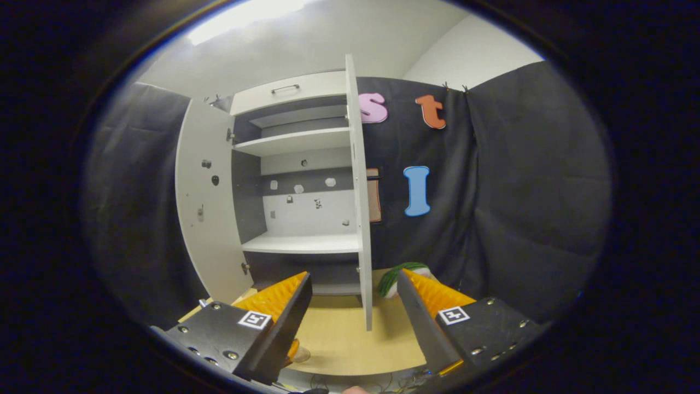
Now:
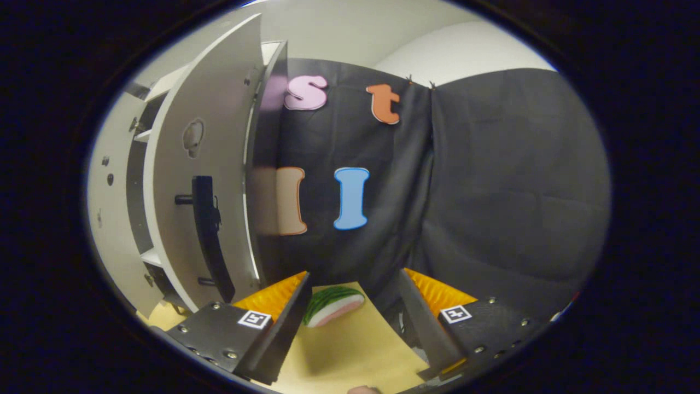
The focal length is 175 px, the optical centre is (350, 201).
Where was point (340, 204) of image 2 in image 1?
[409, 196]
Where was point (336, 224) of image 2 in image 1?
[406, 212]
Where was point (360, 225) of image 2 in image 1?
[425, 212]
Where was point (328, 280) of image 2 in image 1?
[402, 259]
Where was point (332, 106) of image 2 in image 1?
[393, 118]
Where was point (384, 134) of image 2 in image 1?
[436, 137]
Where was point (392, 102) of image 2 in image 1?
[438, 109]
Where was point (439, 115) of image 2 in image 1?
[476, 116]
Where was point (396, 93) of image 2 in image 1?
[438, 101]
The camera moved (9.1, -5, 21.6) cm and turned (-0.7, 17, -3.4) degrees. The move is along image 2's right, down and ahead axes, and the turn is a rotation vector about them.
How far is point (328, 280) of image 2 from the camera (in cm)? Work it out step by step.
Same point in image 1: (402, 259)
Lens distortion: too large to triangulate
Depth by eye: about 80.8 cm
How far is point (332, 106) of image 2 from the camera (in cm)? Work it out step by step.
Same point in image 1: (393, 118)
Lens distortion: too large to triangulate
Depth by eye: about 66.5 cm
